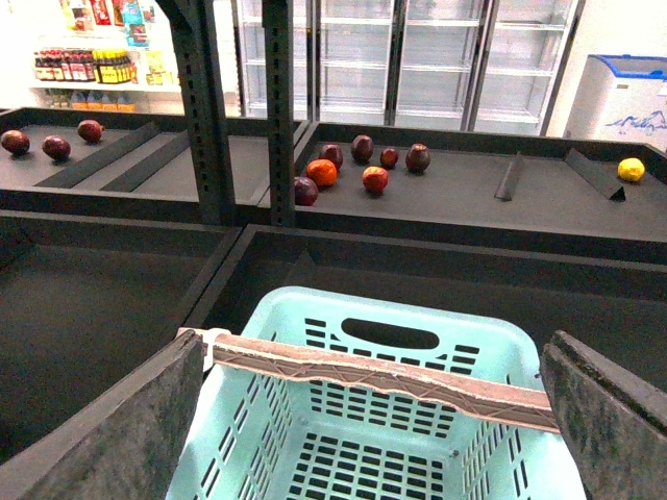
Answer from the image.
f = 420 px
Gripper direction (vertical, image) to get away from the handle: up.
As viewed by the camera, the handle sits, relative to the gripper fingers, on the right.
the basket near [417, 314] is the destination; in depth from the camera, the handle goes farther
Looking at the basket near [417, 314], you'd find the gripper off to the left in this shot.
